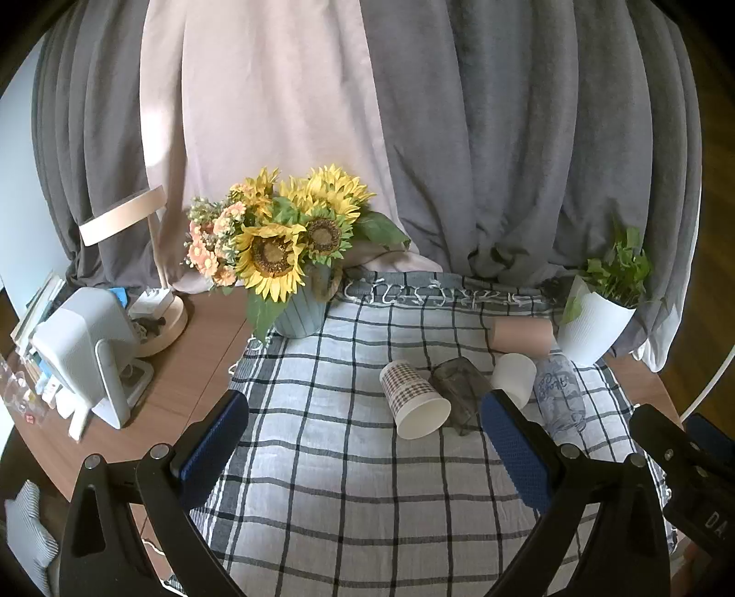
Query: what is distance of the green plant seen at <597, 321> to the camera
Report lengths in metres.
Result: 0.352 m
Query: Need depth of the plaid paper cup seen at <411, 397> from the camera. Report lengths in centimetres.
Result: 31.5 cm
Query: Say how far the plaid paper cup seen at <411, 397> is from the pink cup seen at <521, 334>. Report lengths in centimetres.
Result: 23.7 cm
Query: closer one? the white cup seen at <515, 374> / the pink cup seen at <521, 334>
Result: the white cup
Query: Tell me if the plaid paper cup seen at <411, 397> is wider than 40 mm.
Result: yep
